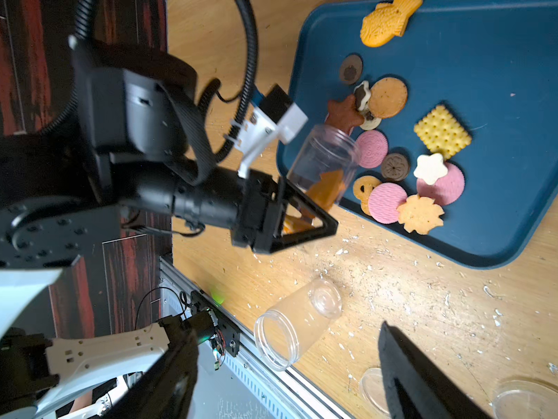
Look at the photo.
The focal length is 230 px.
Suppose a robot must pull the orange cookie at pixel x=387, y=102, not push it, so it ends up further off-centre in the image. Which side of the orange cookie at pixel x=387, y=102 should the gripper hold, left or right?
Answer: Right
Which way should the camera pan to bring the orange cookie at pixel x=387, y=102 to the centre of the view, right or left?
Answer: Right
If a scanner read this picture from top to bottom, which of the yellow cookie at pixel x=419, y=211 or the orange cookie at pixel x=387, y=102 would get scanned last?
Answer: The yellow cookie
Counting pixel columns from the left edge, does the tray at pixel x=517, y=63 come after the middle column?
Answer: Yes
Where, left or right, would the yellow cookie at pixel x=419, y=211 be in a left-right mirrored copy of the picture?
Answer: Left
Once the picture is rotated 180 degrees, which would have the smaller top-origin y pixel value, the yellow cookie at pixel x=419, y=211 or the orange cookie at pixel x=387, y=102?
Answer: The yellow cookie
